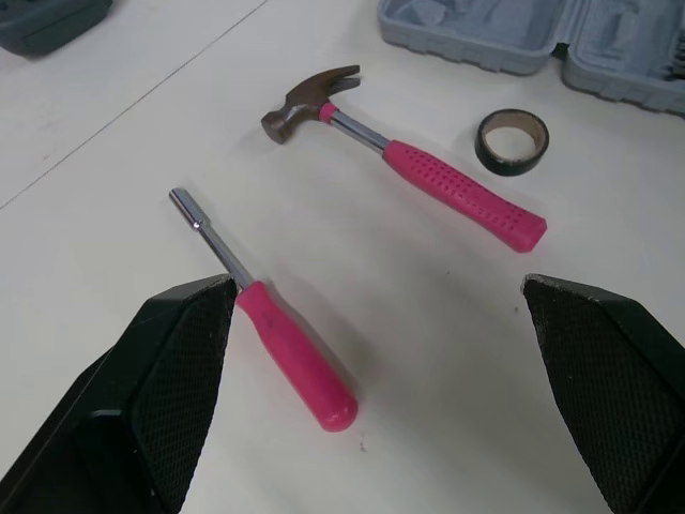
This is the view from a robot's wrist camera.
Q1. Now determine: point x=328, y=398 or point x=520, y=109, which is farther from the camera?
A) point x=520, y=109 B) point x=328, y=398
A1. A)

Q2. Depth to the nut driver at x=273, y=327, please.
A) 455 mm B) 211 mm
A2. B)

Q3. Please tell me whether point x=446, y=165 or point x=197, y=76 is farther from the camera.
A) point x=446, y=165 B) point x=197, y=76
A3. B)

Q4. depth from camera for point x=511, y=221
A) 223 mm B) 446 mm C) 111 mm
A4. A)

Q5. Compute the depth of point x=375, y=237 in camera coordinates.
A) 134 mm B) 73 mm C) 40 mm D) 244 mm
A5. D)

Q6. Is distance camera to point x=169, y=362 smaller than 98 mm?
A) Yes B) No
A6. A)

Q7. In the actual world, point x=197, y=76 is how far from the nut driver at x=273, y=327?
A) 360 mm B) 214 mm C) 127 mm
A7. B)

